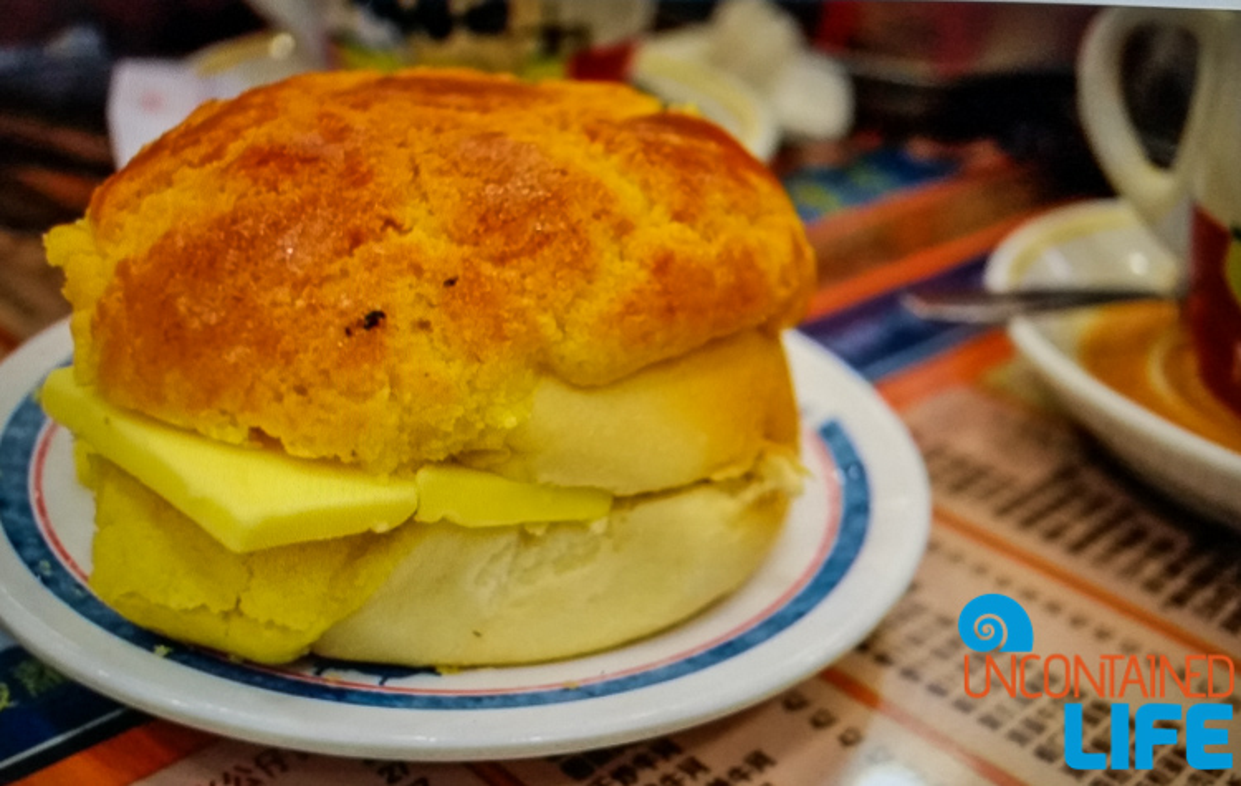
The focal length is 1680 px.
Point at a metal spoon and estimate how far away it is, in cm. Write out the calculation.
Position in the image: (1016, 301)
Opposite edges: (904, 305), (1182, 292)
Size in the image = sqrt((1182 - 904)^2 + (305 - 292)^2) = 278 px
Physical size: about 6.2 cm
Distance = focal length * physical size / size in the image = 1680 * 6.2 / 278 = 37.5 cm
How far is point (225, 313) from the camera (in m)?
0.235
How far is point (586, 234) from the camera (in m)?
0.249
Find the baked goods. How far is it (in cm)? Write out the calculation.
Position in the image: (436, 363)
Opposite edges: (52, 389), (780, 356)
Size in the image = sqrt((780 - 52)^2 + (389 - 356)^2) = 729 px
Physical size: about 10.7 cm
Distance = focal length * physical size / size in the image = 1680 * 10.7 / 729 = 24.7 cm
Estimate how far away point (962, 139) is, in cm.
51.9
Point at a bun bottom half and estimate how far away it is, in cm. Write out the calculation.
Position in the image: (442, 578)
Opposite edges: (100, 593), (770, 548)
Size in the image = sqrt((770 - 100)^2 + (593 - 548)^2) = 672 px
Physical size: about 9.9 cm
Distance = focal length * physical size / size in the image = 1680 * 9.9 / 672 = 24.8 cm
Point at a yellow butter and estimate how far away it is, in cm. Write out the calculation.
Position in the image: (298, 484)
Opposite edges: (45, 409), (606, 513)
Size in the image = sqrt((606 - 45)^2 + (513 - 409)^2) = 571 px
Physical size: about 7.9 cm
Distance = focal length * physical size / size in the image = 1680 * 7.9 / 571 = 23.2 cm
